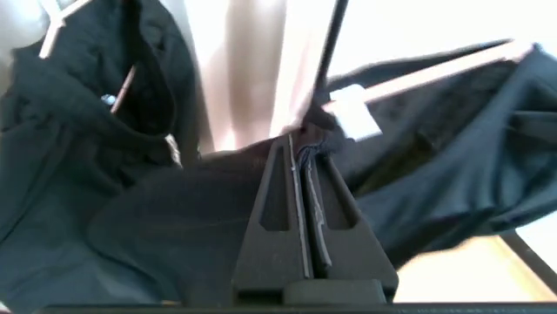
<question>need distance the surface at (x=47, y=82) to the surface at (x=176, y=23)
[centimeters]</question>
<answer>30.9</answer>
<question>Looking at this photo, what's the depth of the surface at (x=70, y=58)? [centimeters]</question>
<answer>31.9</answer>
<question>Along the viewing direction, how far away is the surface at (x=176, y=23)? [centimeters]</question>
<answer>49.5</answer>
